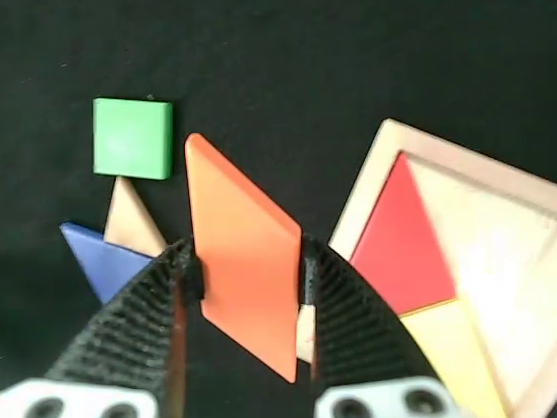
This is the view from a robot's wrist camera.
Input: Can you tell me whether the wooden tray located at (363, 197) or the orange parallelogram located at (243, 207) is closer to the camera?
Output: the orange parallelogram
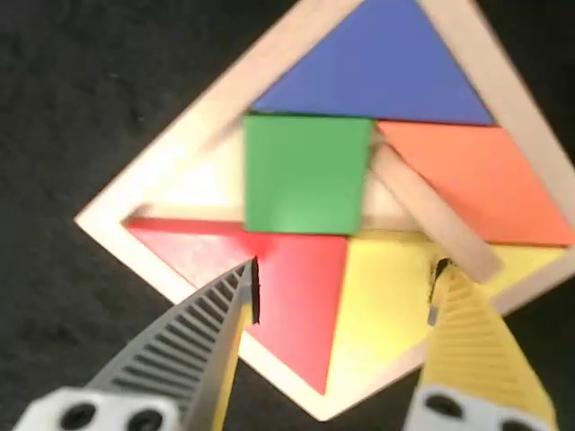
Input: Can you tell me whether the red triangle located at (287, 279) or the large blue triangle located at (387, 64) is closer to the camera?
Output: the large blue triangle
